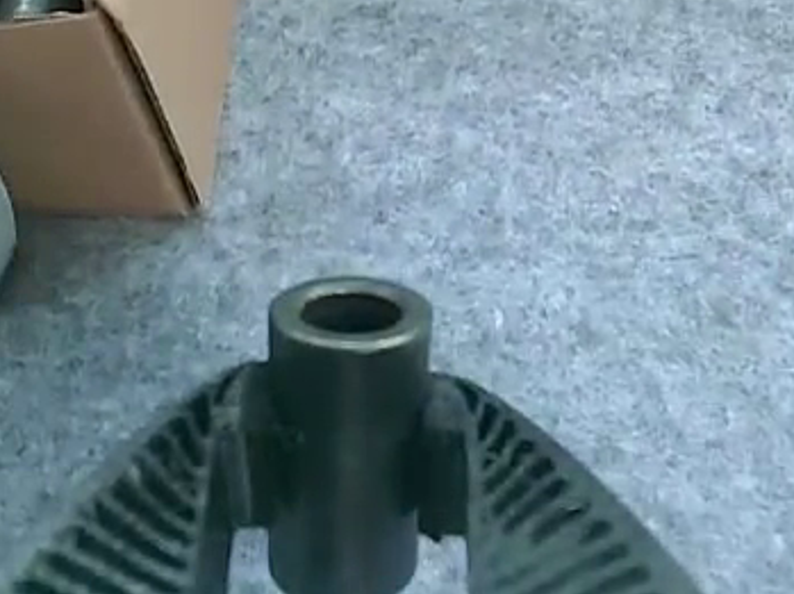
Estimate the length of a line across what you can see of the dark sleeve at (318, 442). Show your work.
True size ≈ 2.1 cm
Edges: (249, 442), (424, 442)
Apparent size = 424 - 249 = 175 px
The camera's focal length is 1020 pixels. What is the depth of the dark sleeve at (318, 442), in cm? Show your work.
Depth = focal length · true size / apparent size = 1020 · 2.1 / 175 = 12.2 cm
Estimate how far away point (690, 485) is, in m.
0.178
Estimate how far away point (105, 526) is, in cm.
9.8
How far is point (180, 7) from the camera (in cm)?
18.9
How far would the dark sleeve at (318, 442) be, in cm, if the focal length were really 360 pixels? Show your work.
Depth = focal length · true size / apparent size = 360 · 2.1 / 175 = 4.3 cm
